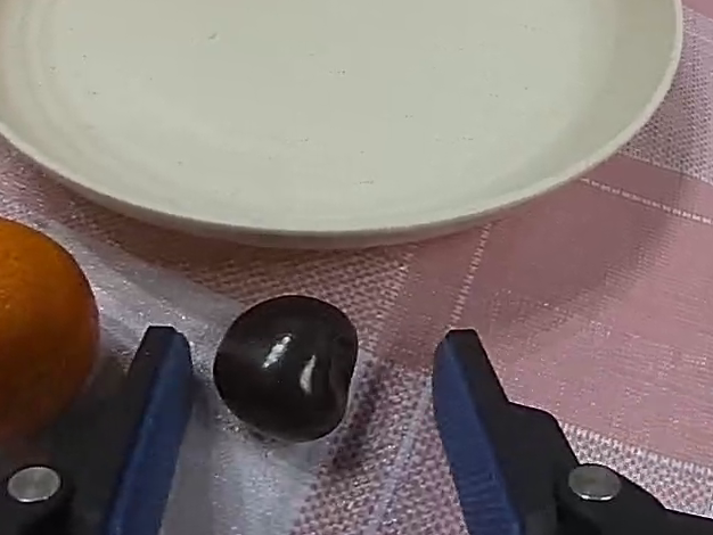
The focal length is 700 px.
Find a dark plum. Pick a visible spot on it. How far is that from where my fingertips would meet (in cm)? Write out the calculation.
Where the fingertips would meet: at (316, 371), depth ≈ 12.9 cm
Dark plum: at (287, 384), depth ≈ 11.1 cm
Ahead = object depth − fingertip depth = 11.1 − 12.9 = -1.8 cm
Right of the fingertips ≈ -0.5 cm
Down from the fingertips ≈ -0.3 cm
Straight-line distance = √(ahead² + right² + down²) = √((-1.8)² + (-0.5)² + (-0.3)²) = 1.9 cm
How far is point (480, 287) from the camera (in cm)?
14.2
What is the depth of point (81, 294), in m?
0.116
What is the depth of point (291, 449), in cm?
12.1
